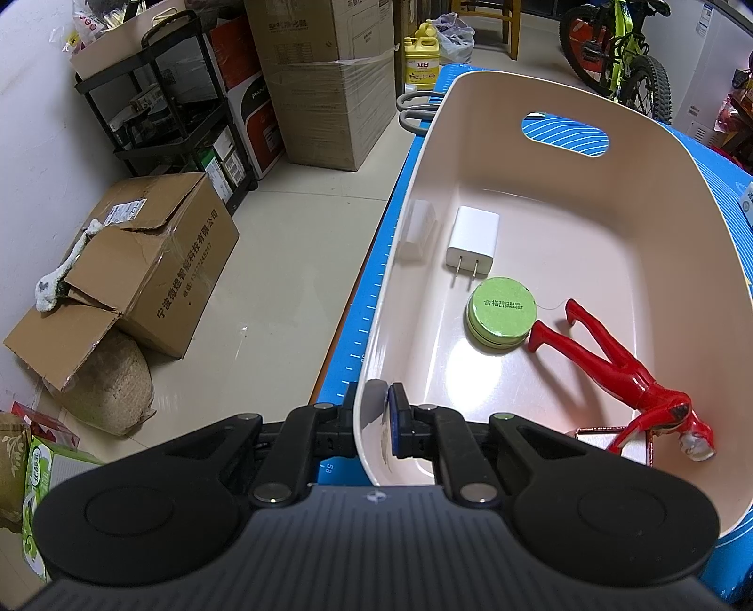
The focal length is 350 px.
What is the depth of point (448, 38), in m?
1.264
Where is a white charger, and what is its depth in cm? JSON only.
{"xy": [471, 246], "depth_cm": 24.9}
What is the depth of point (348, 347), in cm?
24.6
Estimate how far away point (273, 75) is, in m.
0.755
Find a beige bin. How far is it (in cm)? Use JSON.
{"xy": [626, 232], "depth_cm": 26.6}
